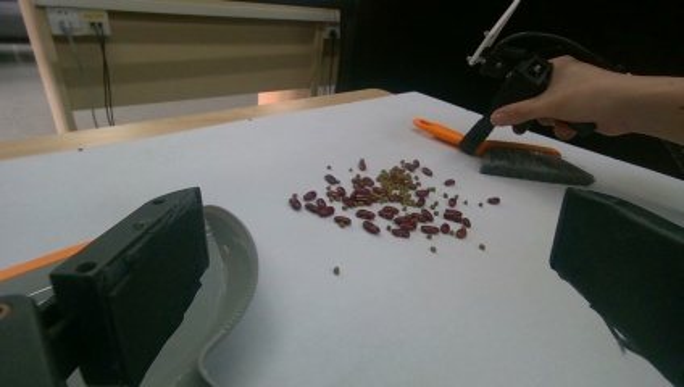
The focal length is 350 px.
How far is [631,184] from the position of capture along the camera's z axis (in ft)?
1.506

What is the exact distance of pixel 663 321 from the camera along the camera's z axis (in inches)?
2.59

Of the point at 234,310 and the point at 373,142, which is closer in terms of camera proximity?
the point at 234,310

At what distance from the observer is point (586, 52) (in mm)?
390

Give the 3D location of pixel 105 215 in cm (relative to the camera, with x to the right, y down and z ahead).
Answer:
(-18.4, 1.7, 27.1)

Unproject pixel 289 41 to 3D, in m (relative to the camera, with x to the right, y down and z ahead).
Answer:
(-0.256, -0.743, 1.701)

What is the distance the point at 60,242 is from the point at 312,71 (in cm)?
176.7

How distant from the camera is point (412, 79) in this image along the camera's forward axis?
50.22 inches

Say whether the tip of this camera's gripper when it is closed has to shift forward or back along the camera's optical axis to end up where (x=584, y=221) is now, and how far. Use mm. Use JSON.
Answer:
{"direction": "back", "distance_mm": 28}

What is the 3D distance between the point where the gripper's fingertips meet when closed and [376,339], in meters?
0.126

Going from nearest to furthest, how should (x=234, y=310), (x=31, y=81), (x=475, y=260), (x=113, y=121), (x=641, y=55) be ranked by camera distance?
(x=234, y=310)
(x=475, y=260)
(x=641, y=55)
(x=113, y=121)
(x=31, y=81)

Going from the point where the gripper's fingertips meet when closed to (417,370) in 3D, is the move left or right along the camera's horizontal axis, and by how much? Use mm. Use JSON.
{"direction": "right", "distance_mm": 31}

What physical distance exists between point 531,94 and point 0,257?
489 mm

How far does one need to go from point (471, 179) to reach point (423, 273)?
0.191m

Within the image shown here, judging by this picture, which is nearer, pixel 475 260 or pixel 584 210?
pixel 584 210

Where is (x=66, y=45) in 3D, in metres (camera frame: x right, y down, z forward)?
(-0.948, -0.509, 1.196)

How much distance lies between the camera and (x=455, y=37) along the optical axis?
1082mm

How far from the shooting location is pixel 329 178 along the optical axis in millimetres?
365

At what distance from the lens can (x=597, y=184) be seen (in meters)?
0.445

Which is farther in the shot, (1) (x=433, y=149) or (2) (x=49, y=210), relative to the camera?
(1) (x=433, y=149)

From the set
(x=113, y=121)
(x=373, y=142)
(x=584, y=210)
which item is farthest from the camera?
(x=113, y=121)

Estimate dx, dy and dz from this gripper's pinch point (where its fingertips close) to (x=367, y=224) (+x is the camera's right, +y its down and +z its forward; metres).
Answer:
(0.011, 0.025, 0.187)

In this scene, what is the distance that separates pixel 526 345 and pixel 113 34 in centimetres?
155.9

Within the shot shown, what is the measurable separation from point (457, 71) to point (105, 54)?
4.092ft

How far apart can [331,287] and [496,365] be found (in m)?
0.108

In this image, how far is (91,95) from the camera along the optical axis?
1304 mm

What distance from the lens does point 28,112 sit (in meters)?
1.970
